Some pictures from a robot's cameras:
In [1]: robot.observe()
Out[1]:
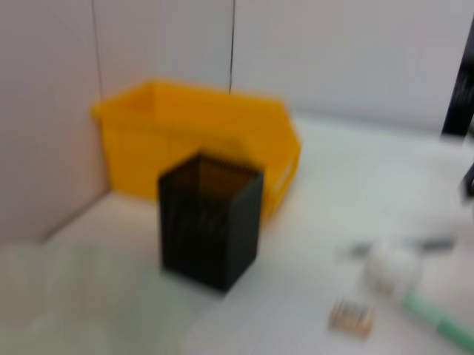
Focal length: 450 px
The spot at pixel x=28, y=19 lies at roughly 40.4 cm from the camera.
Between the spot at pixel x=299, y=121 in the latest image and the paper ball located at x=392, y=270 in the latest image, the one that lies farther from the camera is the spot at pixel x=299, y=121 in the latest image.
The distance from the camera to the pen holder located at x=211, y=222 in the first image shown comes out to 37.0 cm.
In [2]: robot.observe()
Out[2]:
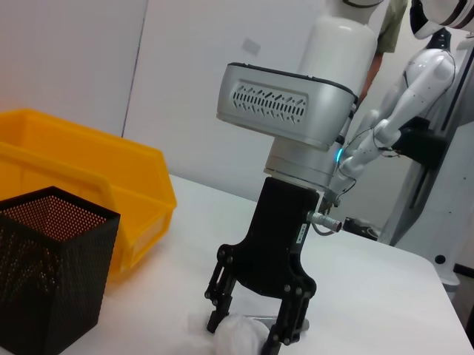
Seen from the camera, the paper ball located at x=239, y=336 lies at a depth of 38.7 cm.
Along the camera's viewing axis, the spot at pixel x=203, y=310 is 46.6 cm out.
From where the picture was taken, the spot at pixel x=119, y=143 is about 54.4 cm away.
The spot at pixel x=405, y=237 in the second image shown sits 197.1 cm from the camera.
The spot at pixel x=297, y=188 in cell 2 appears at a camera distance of 35.7 cm.
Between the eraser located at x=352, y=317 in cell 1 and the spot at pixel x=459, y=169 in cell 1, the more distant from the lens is the spot at pixel x=459, y=169 in cell 1.
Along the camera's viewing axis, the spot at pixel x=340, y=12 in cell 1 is 78.0 cm out.
